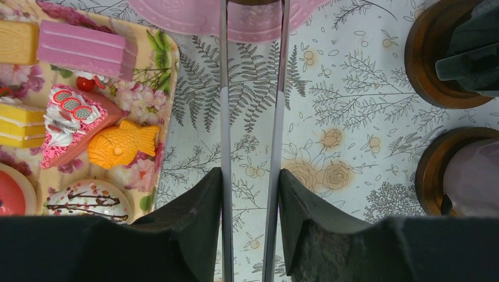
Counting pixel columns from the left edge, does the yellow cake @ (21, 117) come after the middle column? No.
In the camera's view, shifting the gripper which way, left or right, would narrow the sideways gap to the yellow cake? Left.
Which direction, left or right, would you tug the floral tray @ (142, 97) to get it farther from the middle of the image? Left.
